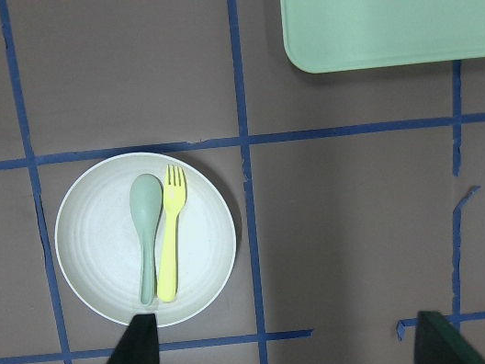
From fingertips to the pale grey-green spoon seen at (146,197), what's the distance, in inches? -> 14.1 in
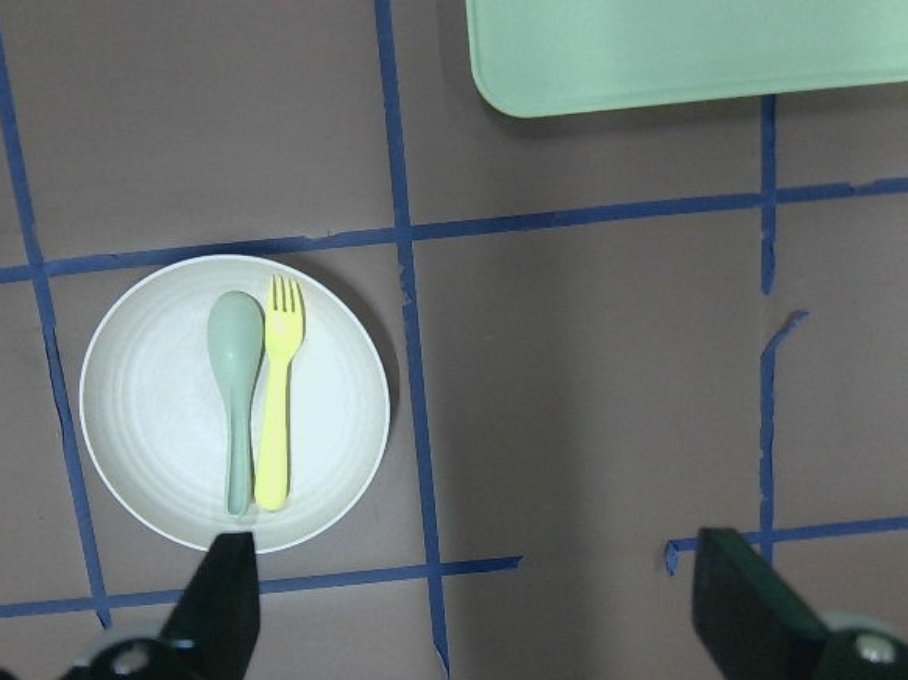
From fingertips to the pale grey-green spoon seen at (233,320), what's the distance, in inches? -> 14.0 in
